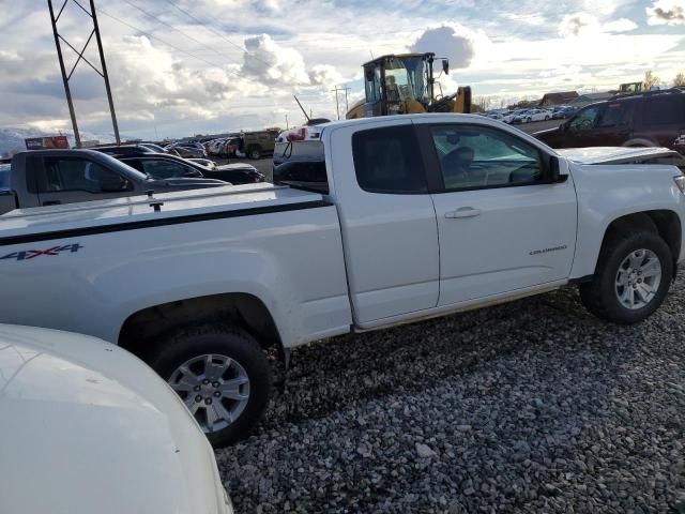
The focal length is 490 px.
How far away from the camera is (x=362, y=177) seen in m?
3.25

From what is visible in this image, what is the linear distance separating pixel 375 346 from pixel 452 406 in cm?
103

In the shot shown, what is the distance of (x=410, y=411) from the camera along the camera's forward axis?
313 centimetres

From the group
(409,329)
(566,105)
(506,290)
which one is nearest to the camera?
(506,290)

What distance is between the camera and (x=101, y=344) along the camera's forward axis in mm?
2232

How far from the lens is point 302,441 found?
115 inches

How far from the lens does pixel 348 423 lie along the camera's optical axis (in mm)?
3064

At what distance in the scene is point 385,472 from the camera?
8.59 feet

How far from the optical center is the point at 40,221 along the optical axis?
2910 millimetres

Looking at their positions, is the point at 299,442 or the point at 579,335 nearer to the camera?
the point at 299,442

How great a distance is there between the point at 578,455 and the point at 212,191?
10.4 feet

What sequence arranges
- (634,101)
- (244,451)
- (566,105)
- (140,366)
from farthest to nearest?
(566,105) > (634,101) > (244,451) > (140,366)

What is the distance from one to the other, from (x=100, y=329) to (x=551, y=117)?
58.2 metres

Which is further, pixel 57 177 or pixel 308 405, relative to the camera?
pixel 57 177

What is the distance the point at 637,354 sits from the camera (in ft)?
12.0

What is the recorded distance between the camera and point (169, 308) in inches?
114

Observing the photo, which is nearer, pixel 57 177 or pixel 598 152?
pixel 598 152

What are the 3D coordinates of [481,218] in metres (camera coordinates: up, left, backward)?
(0.27, -0.98, -3.42)

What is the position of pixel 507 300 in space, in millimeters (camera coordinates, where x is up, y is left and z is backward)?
(-329, -1257, -3688)

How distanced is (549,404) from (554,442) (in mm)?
399

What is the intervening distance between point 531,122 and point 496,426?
55.8 m

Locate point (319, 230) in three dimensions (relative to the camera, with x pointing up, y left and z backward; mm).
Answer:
(161, 141, -2980)

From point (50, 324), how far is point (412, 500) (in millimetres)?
2074
